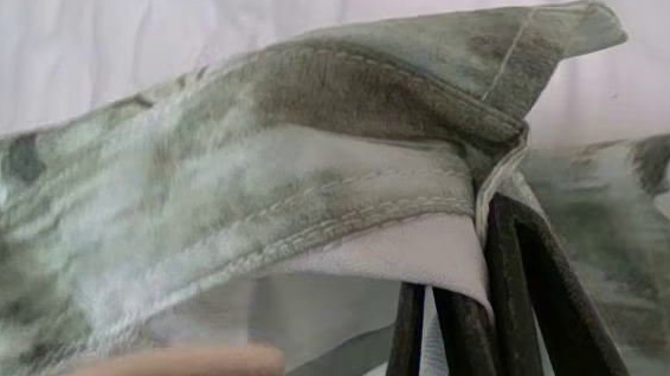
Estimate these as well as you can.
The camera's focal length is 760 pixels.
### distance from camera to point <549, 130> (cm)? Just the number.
25.4

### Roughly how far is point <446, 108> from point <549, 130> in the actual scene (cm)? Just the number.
13.3

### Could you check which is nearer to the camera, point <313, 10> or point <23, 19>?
point <313, 10>

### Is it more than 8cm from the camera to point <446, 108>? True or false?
true

